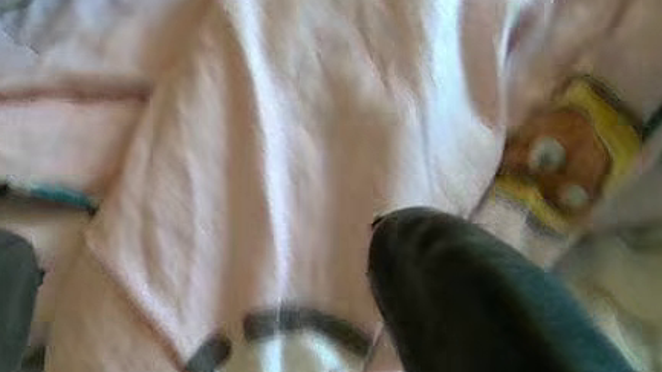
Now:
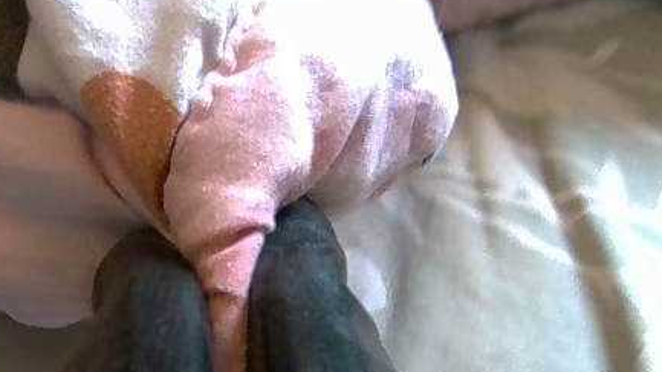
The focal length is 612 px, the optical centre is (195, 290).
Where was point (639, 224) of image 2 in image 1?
out of view
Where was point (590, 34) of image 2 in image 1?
out of view
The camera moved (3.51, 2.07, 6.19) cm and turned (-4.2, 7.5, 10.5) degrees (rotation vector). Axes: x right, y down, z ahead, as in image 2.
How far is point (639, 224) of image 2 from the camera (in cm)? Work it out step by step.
Same point in image 1: out of view, so can't triangulate
Depth ≈ 18.0 cm
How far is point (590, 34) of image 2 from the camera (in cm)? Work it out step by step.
Same point in image 1: out of view, so can't triangulate
Depth ≈ 22.0 cm
